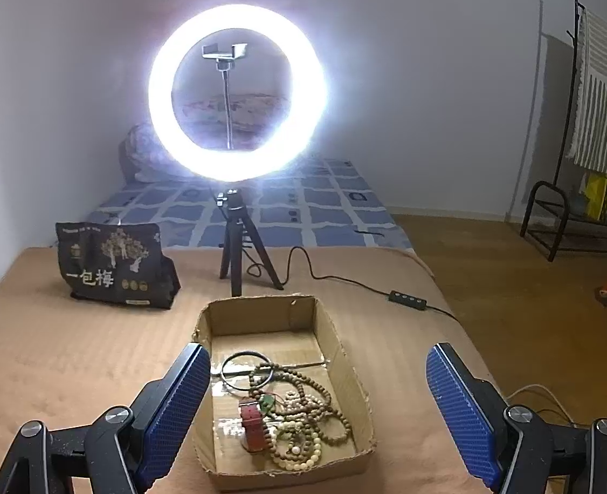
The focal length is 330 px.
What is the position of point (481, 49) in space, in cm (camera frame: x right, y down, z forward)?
(97.6, -111.8, 141.5)

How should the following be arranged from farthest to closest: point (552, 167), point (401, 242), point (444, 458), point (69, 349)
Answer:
point (552, 167) > point (401, 242) > point (69, 349) > point (444, 458)

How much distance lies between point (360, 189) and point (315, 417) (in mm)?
1000

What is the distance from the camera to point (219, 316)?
17.77 inches

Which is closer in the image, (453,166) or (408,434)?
(408,434)

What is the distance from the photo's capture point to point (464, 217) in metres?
1.904

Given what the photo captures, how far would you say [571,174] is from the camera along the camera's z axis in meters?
1.725

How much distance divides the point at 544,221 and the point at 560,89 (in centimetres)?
94.2

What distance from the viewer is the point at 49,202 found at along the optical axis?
0.734m

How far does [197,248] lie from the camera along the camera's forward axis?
744 millimetres

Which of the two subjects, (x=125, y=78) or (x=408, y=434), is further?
(x=125, y=78)

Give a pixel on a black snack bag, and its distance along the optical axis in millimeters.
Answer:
[115,269], 501 millimeters

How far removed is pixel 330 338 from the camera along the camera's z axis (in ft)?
1.359

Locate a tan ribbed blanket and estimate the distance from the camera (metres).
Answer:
(56,358), 0.383 metres

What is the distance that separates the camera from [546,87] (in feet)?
4.894

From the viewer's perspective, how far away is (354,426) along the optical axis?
1.045ft

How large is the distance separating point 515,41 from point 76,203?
2.283 meters

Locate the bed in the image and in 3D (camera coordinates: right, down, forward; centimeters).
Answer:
(325, 212), at (6.5, -10.0, 97.2)

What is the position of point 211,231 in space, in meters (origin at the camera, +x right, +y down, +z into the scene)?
(-0.236, -0.039, 0.830)

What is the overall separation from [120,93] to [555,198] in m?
2.473

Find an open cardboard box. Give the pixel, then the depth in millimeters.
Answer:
[350, 385], 345 millimeters
